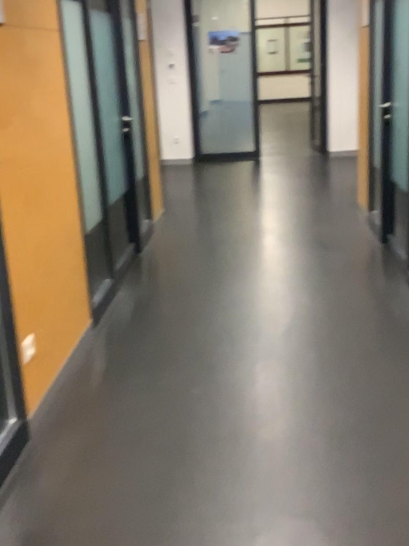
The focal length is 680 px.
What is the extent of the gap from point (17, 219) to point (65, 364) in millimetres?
864

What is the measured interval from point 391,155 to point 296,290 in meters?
1.00

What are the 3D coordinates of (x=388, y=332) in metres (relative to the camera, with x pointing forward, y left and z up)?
(3.49, -0.94, -0.30)

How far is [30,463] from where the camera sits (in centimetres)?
258

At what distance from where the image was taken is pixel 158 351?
11.3 ft

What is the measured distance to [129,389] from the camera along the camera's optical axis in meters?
3.07

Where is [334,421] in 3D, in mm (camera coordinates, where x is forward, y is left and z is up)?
(2704, -506, -576)

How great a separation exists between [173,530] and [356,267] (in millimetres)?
2685

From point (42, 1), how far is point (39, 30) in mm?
120

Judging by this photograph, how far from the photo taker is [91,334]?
3623mm

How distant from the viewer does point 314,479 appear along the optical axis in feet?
7.73

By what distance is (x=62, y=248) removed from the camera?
11.0 feet

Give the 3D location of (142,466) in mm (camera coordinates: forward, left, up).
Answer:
(2497, 222, -687)

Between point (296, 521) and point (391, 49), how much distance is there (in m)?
2.95

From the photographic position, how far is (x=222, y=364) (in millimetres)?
3260

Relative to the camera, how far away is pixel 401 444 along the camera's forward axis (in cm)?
253

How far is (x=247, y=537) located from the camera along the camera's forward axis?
2.11 m
